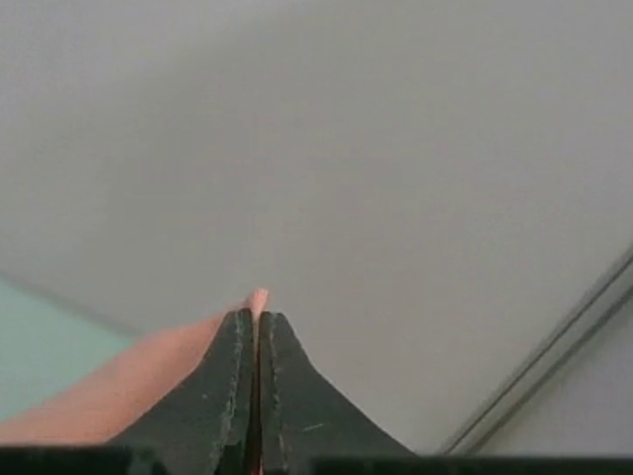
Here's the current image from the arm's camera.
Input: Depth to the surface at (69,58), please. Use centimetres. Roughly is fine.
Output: 65
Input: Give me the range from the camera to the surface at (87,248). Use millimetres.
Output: 788
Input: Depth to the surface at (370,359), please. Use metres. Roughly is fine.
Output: 0.83
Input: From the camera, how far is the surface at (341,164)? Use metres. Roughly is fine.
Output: 0.67
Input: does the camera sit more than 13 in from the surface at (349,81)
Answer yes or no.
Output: Yes.
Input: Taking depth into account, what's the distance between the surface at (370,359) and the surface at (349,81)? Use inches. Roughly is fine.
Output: 14
